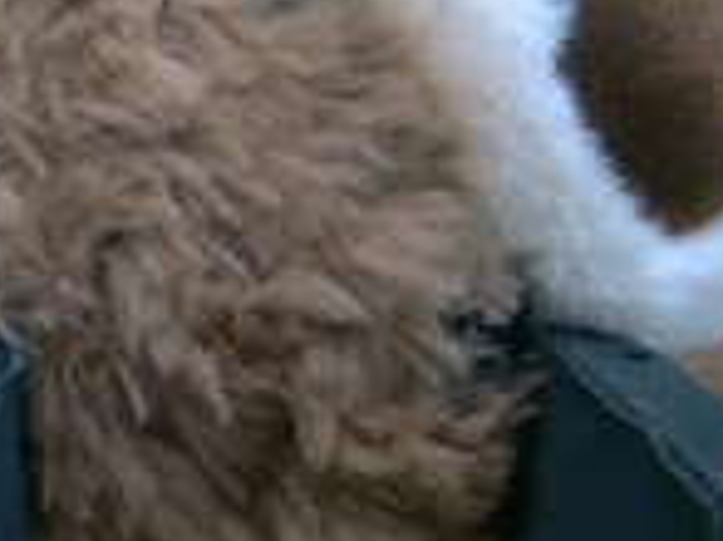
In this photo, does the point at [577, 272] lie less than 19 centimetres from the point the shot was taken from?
yes

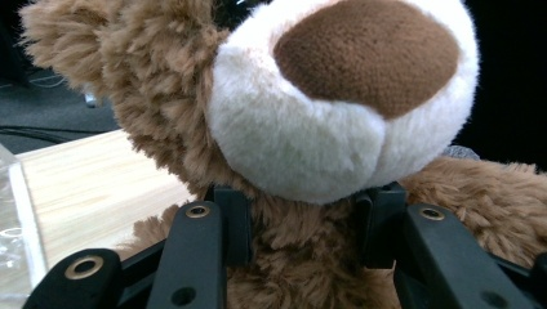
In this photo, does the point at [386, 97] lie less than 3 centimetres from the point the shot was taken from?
no

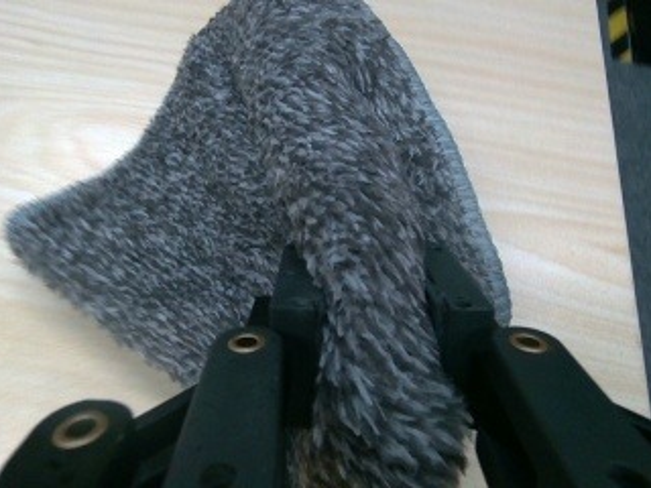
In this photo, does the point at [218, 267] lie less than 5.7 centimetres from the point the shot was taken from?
no

